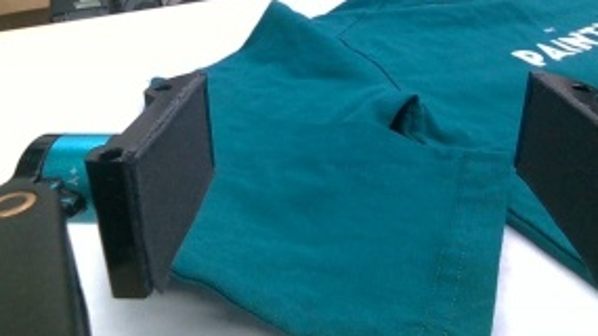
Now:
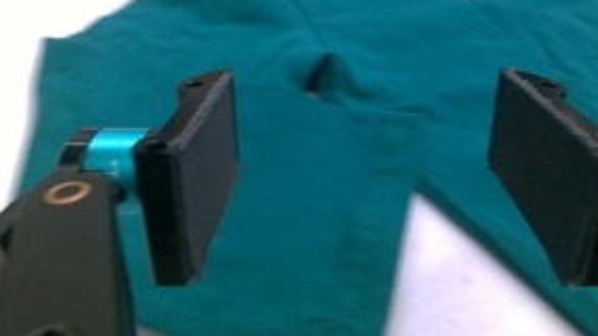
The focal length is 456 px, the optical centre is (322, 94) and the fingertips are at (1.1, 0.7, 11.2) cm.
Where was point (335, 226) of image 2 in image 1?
[427, 245]
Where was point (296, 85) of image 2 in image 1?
[382, 123]
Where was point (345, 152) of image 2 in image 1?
[432, 182]
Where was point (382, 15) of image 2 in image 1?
[457, 78]
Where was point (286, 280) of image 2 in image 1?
[381, 288]
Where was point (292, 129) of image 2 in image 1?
[379, 159]
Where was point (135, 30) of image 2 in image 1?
[229, 79]
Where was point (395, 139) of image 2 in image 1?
[481, 173]
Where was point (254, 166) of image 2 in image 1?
[345, 189]
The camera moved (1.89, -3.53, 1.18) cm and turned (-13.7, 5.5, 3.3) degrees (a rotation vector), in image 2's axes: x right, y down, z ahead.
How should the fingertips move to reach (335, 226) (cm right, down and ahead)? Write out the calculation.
Same point in image 1: (427, 245)
Lens distortion: small
Corrected for the turn = (427, 245) rotated by (13.7, -5.5, -3.3) degrees = (383, 125)
Disparity in y = 125 - 226 = -101 px
Pixels from centre = 125 - 94 = 31 px
Depth = (focal length × move down - pixels from centre × move ahead) / disparity = (456 × (-3.53) - 31 × 1.18) / (-101) = (-1609.68 - 36.58) / (-101) = -1646.26 / (-101) = 16.3 cm
Right of the camera = (x - centre x) × depth / focal length = (335 - 322) × 16.3 / 456 = 0.5 cm
Down from the camera = (y - centre y) × depth / focal length = (226 - 94) × 16.3 / 456 = 4.7 cm
Offset = (right, down, depth) - fingertips = (0.5, 4.7, 16.3) - (1.1, 0.7, 11.2) = (-0.6, 4.0, 5.1) cm
Is that point where the fingertips would close? no
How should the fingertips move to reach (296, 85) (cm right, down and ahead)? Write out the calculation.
Same point in image 1: (382, 123)
Lens distortion: small
Corrected for the turn = (382, 123) rotated by (13.7, -5.5, -3.3) degrees = (337, 11)
Disparity in y = 11 - 85 = -74 px
Pixels from centre = 11 - 94 = -83 px
Depth = (focal length × move down - pixels from centre × move ahead) / disparity = (456 × (-3.53) - (-83) × 1.18) / (-74) = (-1609.68 - (-97.94)) / (-74) = -1511.74 / (-74) = 20.4 cm
Right of the camera = (x - centre x) × depth / focal length = (296 - 322) × 20.4 / 456 = -1.2 cm
Down from the camera = (y - centre y) × depth / focal length = (85 - 94) × 20.4 / 456 = -0.4 cm
Offset = (right, down, depth) - fingertips = (-1.2, -0.4, 20.4) - (1.1, 0.7, 11.2) = (-2.3, -1.1, 9.2) cm
Is that point where the fingertips would close? no
